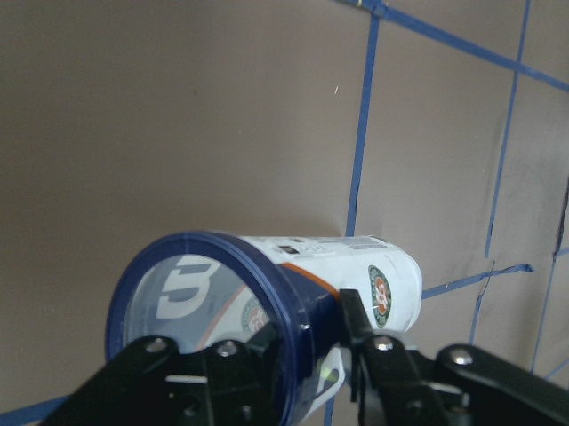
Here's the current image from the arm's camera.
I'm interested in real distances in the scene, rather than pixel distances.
1. The spot at 544,260 and the spot at 409,39: distance?
Approx. 45.6 cm
2. I want the one farther from the camera, the spot at 409,39 or the spot at 544,260.
The spot at 544,260
3. Please give distance of the spot at 399,262 from the spot at 173,252.
Approx. 12.6 cm
